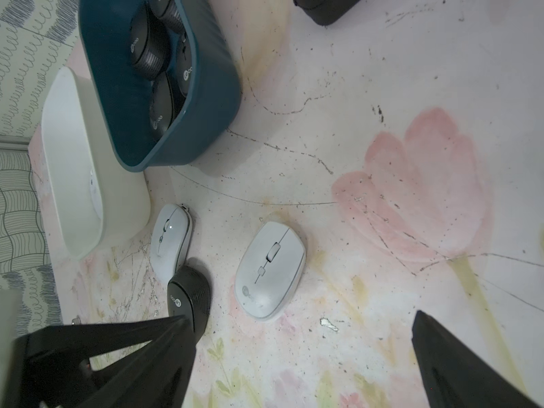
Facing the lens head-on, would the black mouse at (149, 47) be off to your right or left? Right.
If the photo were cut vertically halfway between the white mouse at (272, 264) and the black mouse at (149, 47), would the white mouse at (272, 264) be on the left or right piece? Right.
